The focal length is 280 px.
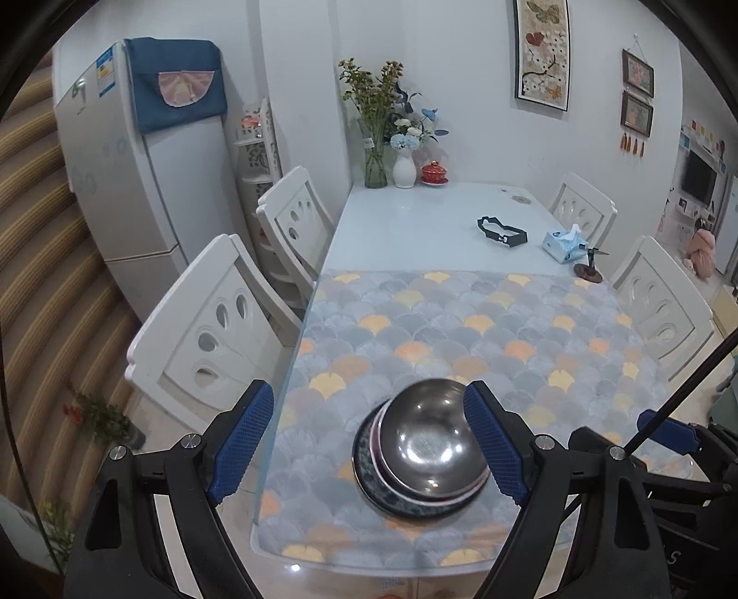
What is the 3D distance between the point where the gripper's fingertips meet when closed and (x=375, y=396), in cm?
28.1

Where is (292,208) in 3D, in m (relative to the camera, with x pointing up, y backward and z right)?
(0.283, -0.759, -0.212)

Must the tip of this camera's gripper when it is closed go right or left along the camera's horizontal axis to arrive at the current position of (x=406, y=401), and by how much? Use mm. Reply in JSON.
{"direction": "right", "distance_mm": 37}

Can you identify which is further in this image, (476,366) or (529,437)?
(476,366)

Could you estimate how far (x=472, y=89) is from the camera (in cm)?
79.9

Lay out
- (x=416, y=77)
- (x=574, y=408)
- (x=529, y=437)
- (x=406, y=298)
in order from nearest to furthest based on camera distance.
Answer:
(x=529, y=437)
(x=574, y=408)
(x=406, y=298)
(x=416, y=77)

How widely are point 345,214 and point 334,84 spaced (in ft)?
1.52

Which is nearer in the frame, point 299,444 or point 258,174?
point 299,444

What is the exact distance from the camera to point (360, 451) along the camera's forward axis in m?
0.32

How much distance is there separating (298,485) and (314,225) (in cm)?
75.9

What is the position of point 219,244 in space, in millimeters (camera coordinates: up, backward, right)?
(118, -469, -274)

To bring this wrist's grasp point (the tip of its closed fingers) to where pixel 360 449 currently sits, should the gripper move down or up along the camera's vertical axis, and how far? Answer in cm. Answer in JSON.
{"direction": "down", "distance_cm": 14.0}

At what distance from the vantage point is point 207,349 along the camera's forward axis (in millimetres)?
437

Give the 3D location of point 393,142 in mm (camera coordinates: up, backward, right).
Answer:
(603, -903, 98)

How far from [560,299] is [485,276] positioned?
0.604ft

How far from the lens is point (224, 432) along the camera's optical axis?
0.08m

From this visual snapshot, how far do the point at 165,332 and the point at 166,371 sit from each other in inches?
2.27

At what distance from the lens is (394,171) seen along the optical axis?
3.283 feet

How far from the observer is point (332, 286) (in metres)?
0.58

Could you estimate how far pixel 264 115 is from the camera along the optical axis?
0.76 meters

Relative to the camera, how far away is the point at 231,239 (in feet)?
1.66

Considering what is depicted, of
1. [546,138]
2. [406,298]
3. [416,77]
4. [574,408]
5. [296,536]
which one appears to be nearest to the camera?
[296,536]

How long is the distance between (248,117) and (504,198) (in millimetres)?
1056

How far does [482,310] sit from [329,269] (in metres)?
0.34

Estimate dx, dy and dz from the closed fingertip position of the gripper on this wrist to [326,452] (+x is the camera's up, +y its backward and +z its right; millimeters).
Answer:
(-155, -205, -52)

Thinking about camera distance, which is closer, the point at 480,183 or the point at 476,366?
the point at 476,366

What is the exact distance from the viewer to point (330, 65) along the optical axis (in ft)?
2.17
